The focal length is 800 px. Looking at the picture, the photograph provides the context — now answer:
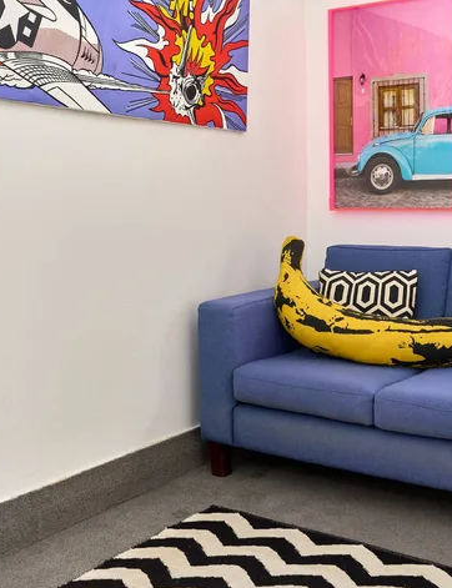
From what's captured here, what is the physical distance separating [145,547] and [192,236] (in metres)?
1.22

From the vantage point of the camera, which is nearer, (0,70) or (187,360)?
(0,70)

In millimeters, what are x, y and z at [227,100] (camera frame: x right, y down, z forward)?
(8, -795, 3256)

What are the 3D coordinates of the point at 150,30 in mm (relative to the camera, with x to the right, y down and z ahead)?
(-271, -948, 2861)

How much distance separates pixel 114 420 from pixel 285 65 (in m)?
1.82

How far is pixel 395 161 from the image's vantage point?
352 centimetres

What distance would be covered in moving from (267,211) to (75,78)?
1.24 metres

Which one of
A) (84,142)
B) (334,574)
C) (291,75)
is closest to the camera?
(334,574)

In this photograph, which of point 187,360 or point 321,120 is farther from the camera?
point 321,120

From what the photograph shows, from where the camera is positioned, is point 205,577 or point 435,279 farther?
point 435,279

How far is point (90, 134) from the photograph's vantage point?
8.81 ft

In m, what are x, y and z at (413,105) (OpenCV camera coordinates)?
(0.82, -0.83, 3.44)

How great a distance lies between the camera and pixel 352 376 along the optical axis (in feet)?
8.95

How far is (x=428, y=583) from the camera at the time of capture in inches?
85.3

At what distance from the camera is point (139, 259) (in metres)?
2.91

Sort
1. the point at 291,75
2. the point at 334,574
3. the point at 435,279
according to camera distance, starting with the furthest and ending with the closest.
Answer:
the point at 291,75, the point at 435,279, the point at 334,574

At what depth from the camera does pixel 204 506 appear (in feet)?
9.16

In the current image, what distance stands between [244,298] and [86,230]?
70 cm

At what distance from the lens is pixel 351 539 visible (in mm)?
2473

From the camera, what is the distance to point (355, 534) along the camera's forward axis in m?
2.51

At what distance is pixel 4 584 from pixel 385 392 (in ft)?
4.15

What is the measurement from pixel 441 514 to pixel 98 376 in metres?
1.25

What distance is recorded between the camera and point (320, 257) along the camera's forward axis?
382cm
